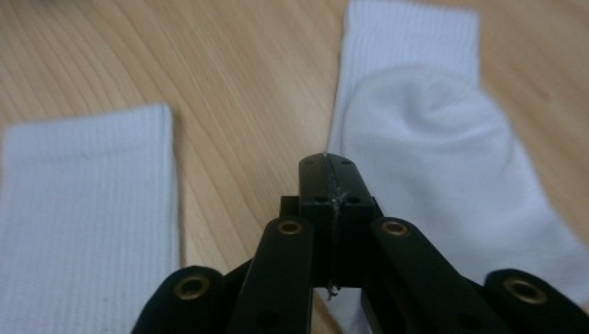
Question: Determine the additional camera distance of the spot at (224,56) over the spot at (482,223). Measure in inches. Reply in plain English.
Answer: Subtracting the depth of the spot at (482,223) from that of the spot at (224,56) gives 1.2 inches.

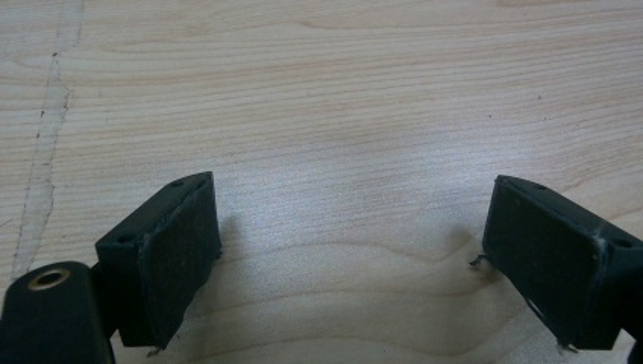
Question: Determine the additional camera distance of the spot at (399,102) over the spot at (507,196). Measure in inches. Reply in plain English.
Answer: Subtracting the depth of the spot at (507,196) from that of the spot at (399,102) gives 1.9 inches.

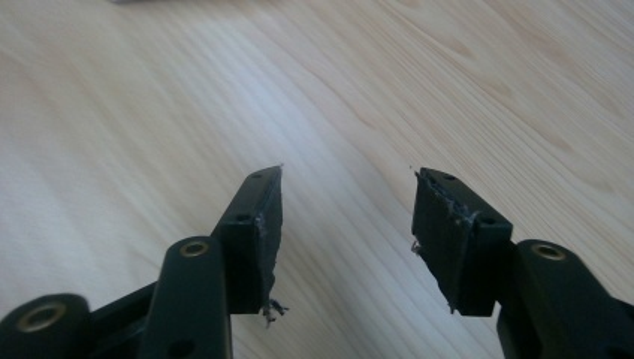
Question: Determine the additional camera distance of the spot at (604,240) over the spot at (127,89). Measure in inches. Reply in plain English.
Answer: Subtracting the depth of the spot at (127,89) from that of the spot at (604,240) gives 1.0 inches.

